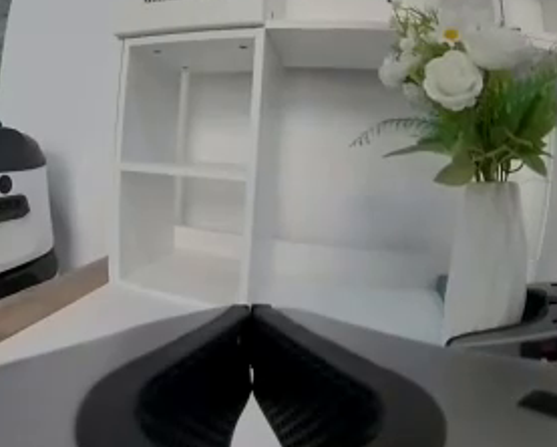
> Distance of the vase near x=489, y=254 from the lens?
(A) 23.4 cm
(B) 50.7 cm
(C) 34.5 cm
A
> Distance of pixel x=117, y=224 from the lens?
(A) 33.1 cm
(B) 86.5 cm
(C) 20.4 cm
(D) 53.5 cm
D
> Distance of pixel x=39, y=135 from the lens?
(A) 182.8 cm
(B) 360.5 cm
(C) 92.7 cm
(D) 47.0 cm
C
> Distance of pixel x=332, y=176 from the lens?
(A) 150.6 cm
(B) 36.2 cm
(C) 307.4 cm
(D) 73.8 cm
D
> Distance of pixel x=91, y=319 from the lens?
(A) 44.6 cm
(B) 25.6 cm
A
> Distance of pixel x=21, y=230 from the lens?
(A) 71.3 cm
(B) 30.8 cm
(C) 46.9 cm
A
